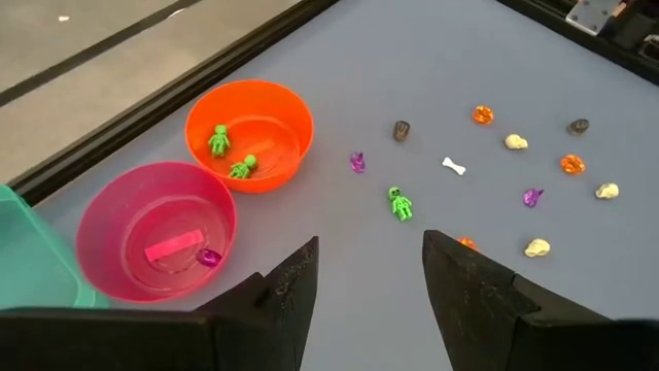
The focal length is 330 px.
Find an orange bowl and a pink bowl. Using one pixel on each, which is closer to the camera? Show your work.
Orange bowl: pixel (283, 113), depth ≈ 35.8 cm
Pink bowl: pixel (113, 210), depth ≈ 28.0 cm
Depths: 28.0 < 35.8
Answer: pink bowl
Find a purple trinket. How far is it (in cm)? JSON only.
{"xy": [209, 257], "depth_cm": 29.1}
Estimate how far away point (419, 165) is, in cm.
36.7
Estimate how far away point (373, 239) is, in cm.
32.0
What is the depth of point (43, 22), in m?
1.543
